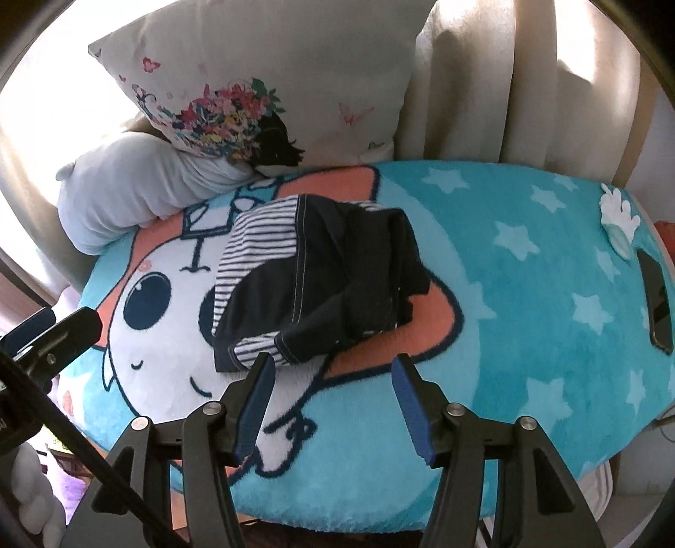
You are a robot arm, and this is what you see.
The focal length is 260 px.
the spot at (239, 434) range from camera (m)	0.069
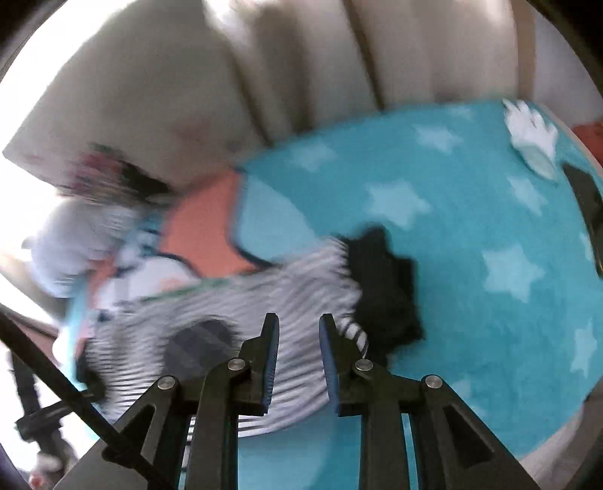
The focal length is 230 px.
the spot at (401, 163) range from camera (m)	0.218
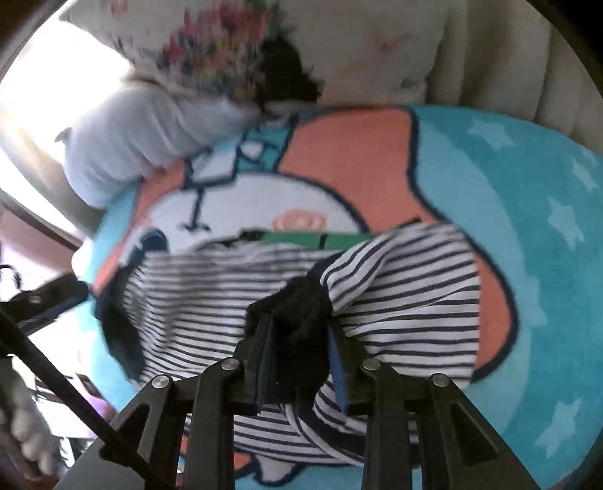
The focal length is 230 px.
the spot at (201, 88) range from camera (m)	0.180
